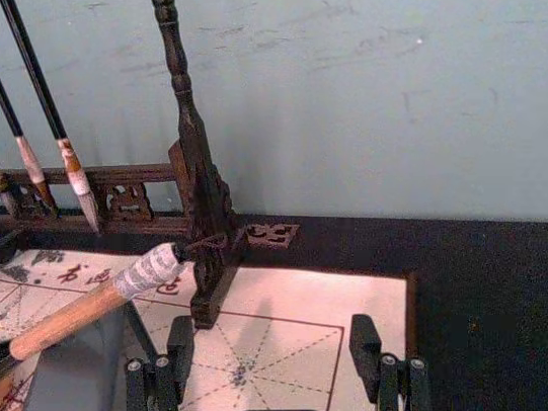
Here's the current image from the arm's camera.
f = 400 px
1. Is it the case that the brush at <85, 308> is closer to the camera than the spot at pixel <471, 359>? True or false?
True.
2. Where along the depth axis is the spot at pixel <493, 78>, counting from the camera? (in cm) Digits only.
30
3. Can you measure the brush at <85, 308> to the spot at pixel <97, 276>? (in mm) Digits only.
193
